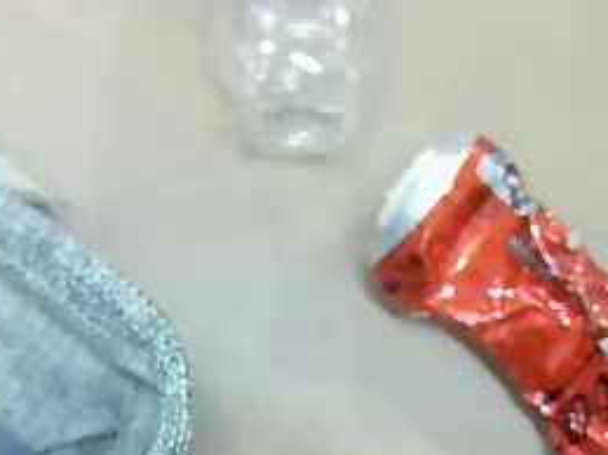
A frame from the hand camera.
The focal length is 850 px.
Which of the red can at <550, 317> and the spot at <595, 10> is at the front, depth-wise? Going with the red can at <550, 317>.
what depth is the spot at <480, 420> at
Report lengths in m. About 0.270 m.
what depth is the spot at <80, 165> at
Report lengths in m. Somewhere near 0.268 m.
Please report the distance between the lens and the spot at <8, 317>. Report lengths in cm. Depth: 23.5 cm.
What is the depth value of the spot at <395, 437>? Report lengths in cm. Maybe 26.4 cm.
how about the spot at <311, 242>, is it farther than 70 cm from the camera no
